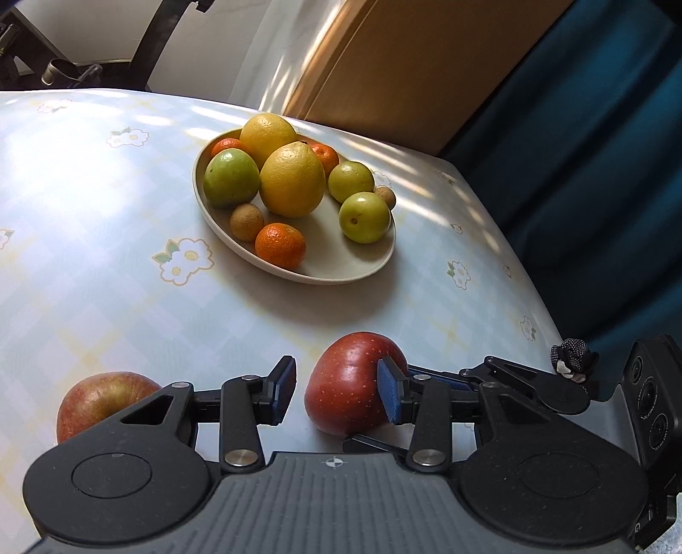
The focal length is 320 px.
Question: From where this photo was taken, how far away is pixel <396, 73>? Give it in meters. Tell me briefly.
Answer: Relative to the camera, pixel <396, 73> sits at a depth of 0.411 meters.

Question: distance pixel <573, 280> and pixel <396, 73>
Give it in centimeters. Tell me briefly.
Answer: The straight-line distance between pixel <573, 280> and pixel <396, 73> is 49.5 centimeters.

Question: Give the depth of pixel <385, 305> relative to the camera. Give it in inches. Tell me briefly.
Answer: Pixel <385, 305> has a depth from the camera of 11.2 inches.

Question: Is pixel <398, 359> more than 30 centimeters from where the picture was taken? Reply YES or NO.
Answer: NO

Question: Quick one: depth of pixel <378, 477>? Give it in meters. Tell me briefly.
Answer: Seen from the camera, pixel <378, 477> lies at a depth of 0.055 meters.

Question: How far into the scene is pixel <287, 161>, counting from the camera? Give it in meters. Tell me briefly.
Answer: Looking through the camera, pixel <287, 161> is about 0.231 meters away.

